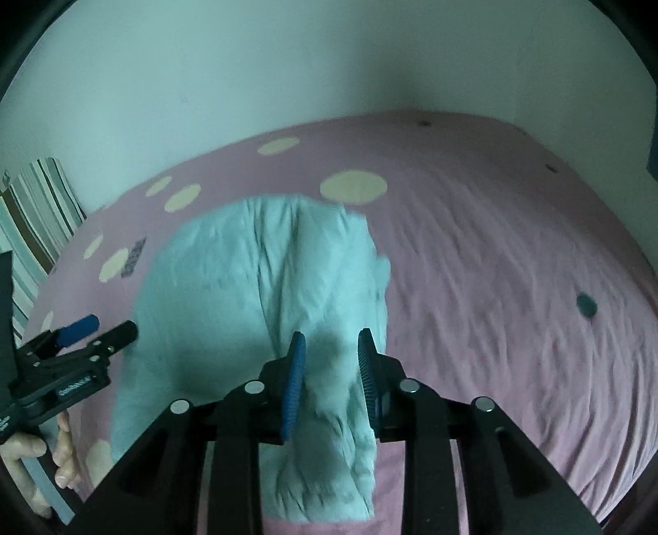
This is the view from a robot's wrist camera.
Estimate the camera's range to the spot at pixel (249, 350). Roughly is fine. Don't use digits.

One hundred fifty-seven millimetres.

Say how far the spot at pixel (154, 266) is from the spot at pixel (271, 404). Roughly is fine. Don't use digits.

One hundred ninety-eight millimetres.

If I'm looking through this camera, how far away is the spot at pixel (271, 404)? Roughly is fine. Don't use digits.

Seventy millimetres.

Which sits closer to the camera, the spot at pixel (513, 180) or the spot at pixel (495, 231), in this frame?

The spot at pixel (495, 231).

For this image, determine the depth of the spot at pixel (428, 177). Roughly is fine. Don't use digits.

Three hundred fifty millimetres.

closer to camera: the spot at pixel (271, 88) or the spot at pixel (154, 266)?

The spot at pixel (154, 266).

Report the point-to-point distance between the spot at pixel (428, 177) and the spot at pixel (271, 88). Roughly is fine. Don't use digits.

Four hundred seventy-five millimetres.

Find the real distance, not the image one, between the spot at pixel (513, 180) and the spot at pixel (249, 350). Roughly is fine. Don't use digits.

Four hundred fifty-eight millimetres.

